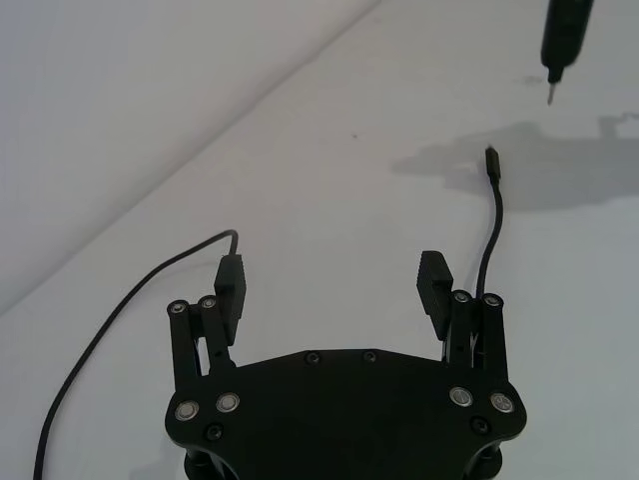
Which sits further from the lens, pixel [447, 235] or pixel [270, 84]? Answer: Pixel [270, 84].
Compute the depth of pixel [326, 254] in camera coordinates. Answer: 35.8 cm from the camera.
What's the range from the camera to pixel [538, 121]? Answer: Close to 40.2 cm.
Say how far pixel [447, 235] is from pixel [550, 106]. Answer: approx 20.5 cm
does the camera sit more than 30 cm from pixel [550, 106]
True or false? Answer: True.
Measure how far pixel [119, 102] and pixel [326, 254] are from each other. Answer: My estimate is 31.0 cm.
